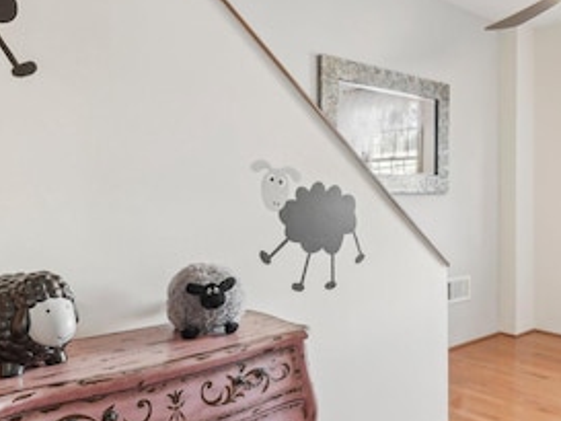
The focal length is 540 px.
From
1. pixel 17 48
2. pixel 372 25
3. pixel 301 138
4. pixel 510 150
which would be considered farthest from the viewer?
pixel 510 150

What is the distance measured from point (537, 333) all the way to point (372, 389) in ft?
8.18

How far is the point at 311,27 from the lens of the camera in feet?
9.91

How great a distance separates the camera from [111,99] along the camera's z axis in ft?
5.13

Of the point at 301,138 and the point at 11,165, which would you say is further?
the point at 301,138

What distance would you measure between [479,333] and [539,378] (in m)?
0.88

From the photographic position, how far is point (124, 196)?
1591 mm

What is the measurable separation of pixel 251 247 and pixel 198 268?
0.35 meters

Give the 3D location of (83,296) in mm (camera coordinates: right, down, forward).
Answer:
(-474, 221, 1539)

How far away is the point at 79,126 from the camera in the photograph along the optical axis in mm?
1522

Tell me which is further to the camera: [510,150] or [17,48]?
[510,150]

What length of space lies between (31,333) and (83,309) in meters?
0.35

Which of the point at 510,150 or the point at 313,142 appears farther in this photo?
the point at 510,150

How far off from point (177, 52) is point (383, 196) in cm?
90

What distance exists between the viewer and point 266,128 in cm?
182

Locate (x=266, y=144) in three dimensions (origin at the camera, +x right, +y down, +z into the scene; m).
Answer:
(-0.03, -0.21, 1.82)

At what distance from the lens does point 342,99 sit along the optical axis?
123 inches

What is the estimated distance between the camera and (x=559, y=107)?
3795 millimetres

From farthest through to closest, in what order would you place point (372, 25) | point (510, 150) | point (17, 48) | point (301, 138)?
point (510, 150), point (372, 25), point (301, 138), point (17, 48)

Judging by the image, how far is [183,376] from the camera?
1.30m

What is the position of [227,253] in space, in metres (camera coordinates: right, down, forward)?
(-0.14, 0.13, 1.76)

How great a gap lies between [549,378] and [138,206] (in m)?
2.61

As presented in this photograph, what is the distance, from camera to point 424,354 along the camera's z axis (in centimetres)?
227
